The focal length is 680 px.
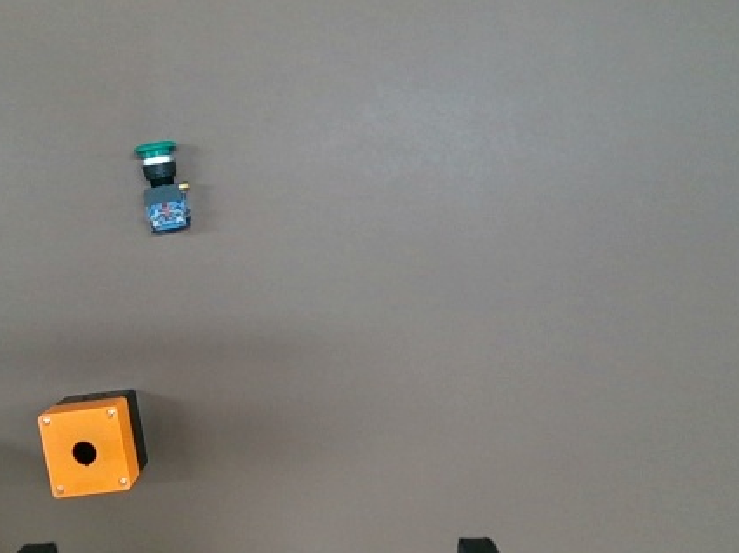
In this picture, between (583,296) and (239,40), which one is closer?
(239,40)

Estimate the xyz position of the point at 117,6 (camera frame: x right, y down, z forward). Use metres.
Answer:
(-0.226, -0.242, 0.592)

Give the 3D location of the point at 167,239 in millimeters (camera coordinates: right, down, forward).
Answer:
(-188, -35, 615)

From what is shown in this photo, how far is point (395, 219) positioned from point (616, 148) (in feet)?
0.686

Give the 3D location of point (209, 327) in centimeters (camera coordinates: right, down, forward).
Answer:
(-15.2, 4.9, 62.5)

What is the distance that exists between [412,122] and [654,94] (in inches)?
8.56

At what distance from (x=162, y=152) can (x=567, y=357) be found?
0.418 meters

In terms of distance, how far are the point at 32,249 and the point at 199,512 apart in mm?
300

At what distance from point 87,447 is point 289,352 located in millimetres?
202

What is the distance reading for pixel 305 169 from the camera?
2.027 feet

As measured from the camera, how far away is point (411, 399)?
64.5 centimetres

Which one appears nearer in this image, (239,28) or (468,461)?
(239,28)

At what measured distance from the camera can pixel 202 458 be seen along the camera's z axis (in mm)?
636

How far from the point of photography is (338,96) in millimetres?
614

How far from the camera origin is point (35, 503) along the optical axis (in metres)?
0.627

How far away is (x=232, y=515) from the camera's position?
644mm

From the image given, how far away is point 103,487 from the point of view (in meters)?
0.568

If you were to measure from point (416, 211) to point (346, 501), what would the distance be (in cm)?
28.8

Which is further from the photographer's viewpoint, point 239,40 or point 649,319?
point 649,319

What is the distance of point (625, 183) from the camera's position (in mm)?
640

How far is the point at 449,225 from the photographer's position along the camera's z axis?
63.2cm
